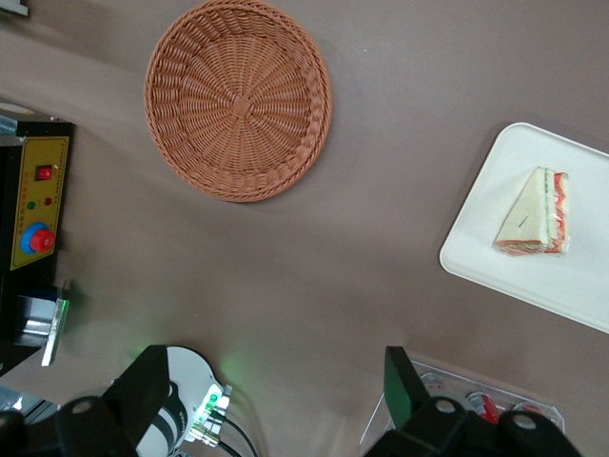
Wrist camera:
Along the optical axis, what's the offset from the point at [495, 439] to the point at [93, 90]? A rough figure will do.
534 millimeters.

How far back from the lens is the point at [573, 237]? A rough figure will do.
608 millimeters.

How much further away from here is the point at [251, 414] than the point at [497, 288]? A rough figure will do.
136 millimeters.

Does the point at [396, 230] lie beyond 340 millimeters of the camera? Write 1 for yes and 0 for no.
1

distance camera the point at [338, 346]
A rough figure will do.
710 millimeters.

